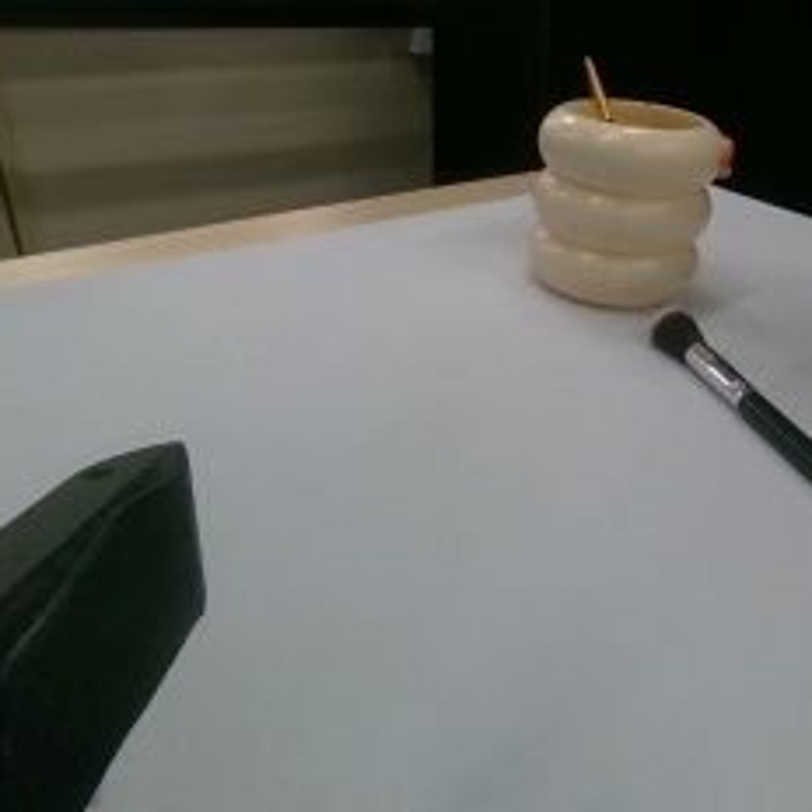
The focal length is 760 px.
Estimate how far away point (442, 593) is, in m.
0.239
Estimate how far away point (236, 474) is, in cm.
27.9
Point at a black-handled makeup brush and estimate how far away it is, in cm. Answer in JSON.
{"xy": [761, 411], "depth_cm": 33.3}
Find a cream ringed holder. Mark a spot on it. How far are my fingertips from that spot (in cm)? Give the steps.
Where the fingertips would meet: pixel (544, 471), depth ≈ 11.4 cm
Cream ringed holder: pixel (621, 197), depth ≈ 40.0 cm
Ahead = object depth - fingertip depth = 40.0 - 11.4 = 28.6 cm
Right of the fingertips ≈ 6.5 cm
Down from the fingertips ≈ -12.5 cm
Total distance = √(ahead² + right² + down²) = √(28.6² + 6.5² + (-12.5)²) = 31.9 cm
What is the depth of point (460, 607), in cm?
23.5
